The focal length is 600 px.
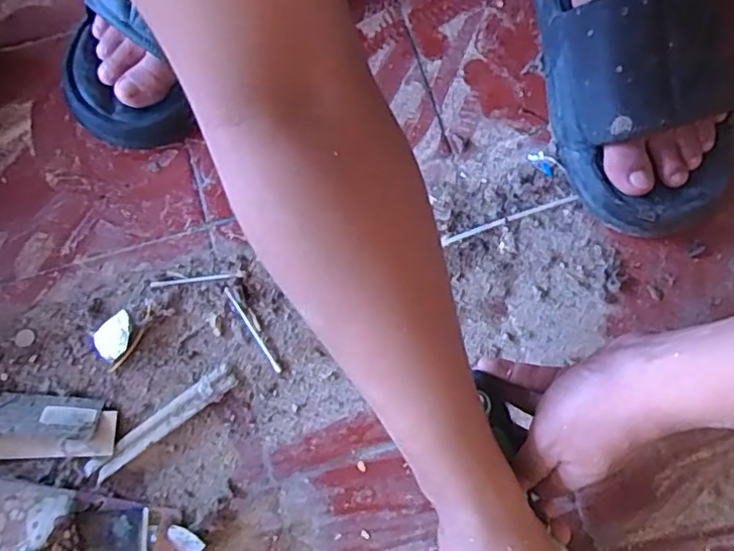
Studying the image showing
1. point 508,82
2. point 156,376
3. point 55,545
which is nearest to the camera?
point 55,545

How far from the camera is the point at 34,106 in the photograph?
1.623 ft

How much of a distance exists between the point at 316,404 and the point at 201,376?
8.6 cm

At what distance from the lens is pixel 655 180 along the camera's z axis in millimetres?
436

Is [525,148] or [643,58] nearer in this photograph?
[643,58]

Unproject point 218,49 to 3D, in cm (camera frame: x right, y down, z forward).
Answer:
(-5.5, -8.4, 22.5)

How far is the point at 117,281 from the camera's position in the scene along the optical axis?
46.0 cm

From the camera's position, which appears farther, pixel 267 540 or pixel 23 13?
pixel 23 13

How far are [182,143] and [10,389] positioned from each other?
22.3 centimetres

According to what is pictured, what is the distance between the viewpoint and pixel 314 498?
42.4 centimetres

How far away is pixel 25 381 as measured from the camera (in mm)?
439

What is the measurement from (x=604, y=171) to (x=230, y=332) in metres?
0.303

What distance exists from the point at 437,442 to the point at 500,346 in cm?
16.1

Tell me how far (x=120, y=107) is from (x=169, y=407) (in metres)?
0.229

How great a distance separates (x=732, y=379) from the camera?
0.252 metres

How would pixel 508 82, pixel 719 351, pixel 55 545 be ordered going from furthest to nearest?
1. pixel 508 82
2. pixel 55 545
3. pixel 719 351

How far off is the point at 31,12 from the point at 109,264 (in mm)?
239

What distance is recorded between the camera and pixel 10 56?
1.660 ft

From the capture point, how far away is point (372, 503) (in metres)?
0.422

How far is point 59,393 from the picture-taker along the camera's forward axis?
437mm

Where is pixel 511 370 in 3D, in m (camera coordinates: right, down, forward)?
(0.093, 0.061, 0.387)

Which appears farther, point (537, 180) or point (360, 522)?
point (537, 180)

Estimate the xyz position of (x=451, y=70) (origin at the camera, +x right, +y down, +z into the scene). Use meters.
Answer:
(0.069, -0.169, 0.498)
